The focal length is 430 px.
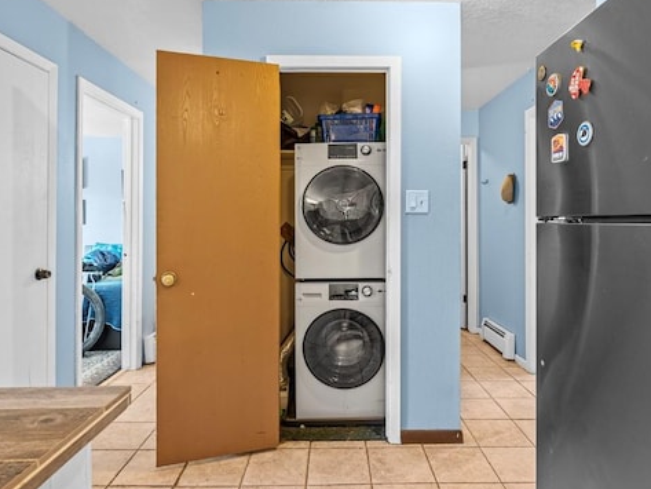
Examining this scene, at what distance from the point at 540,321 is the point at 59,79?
3.03 meters

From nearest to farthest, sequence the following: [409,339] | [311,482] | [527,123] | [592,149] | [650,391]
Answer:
1. [650,391]
2. [592,149]
3. [311,482]
4. [409,339]
5. [527,123]

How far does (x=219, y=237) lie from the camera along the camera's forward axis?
2.26 metres

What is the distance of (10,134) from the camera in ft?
7.56

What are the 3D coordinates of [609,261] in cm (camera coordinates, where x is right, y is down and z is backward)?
(56, 3, -83)

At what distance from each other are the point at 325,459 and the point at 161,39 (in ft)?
9.48

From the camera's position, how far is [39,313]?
8.42 feet

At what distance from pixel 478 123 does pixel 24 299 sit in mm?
4452

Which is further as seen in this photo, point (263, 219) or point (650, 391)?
point (263, 219)

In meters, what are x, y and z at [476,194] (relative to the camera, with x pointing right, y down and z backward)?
(1.71, -0.56, -4.76)

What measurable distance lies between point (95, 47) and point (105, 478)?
9.16 ft

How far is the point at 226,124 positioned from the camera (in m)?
2.23

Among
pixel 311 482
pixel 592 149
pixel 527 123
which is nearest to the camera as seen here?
pixel 592 149

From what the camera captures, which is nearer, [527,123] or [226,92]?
[226,92]

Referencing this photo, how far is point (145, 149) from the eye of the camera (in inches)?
150

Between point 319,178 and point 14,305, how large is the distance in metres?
1.82

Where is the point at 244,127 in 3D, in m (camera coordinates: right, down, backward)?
(-0.42, -0.62, -2.25)

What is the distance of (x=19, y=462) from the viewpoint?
0.63 m

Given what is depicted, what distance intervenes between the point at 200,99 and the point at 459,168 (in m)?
1.47

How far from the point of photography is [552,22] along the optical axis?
2626 millimetres

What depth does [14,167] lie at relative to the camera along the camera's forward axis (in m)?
2.34

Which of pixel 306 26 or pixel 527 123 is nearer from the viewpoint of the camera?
pixel 306 26

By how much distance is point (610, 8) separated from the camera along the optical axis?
32.1 inches
